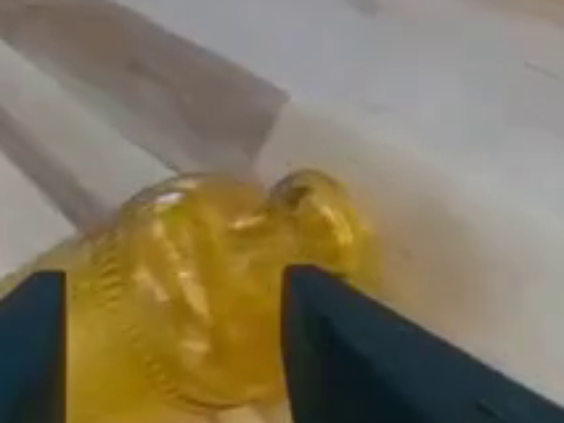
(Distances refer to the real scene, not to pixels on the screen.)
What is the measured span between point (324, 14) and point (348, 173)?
0.05 metres

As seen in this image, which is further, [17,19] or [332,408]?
[17,19]

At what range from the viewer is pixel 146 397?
8.93 inches

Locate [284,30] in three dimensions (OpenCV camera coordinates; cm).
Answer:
(0.0, -5.9, 28.4)

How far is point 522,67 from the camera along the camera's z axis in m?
0.23

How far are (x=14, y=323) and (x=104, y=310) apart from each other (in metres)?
0.14

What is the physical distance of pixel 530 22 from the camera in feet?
0.75

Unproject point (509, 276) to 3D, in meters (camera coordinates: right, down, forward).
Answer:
(0.052, 0.015, 0.220)

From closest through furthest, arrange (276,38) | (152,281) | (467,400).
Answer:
(467,400)
(152,281)
(276,38)

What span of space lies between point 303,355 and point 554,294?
0.13 meters

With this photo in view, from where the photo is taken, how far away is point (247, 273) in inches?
8.48

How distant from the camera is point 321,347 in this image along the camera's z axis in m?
0.09

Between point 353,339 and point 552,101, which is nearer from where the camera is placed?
point 353,339

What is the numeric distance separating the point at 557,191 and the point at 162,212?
0.09 metres

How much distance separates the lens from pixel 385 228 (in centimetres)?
24.5

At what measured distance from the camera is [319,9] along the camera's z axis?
0.907ft

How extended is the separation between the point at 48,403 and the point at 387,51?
0.622ft

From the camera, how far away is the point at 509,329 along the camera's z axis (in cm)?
21.8

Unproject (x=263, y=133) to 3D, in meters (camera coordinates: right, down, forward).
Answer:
(-0.007, -0.025, 0.282)

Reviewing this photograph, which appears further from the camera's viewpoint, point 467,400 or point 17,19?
point 17,19

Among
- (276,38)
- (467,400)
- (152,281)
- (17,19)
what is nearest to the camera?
(467,400)

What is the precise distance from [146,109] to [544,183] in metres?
0.16

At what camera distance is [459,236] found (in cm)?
23.1
